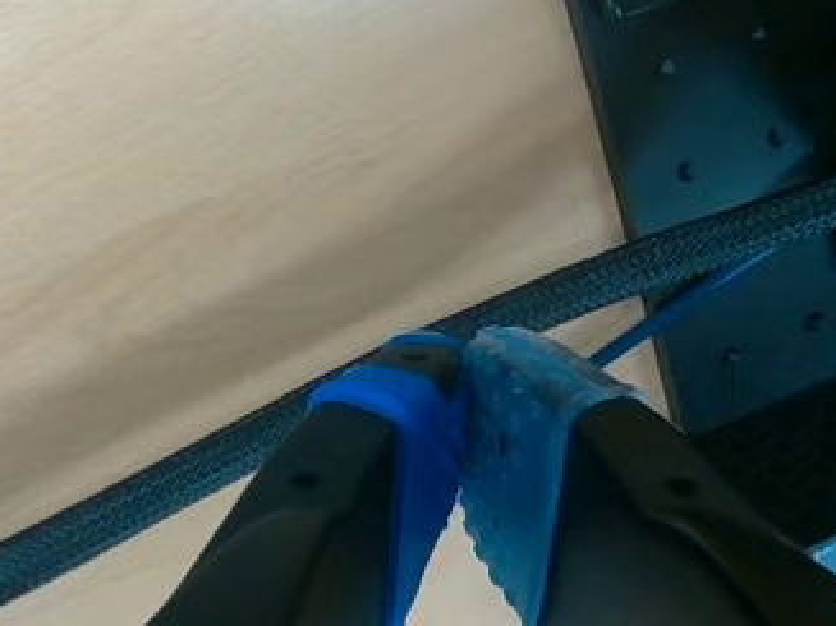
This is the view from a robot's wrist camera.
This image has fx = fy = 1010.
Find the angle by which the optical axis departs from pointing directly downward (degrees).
20
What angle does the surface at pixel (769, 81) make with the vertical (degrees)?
89
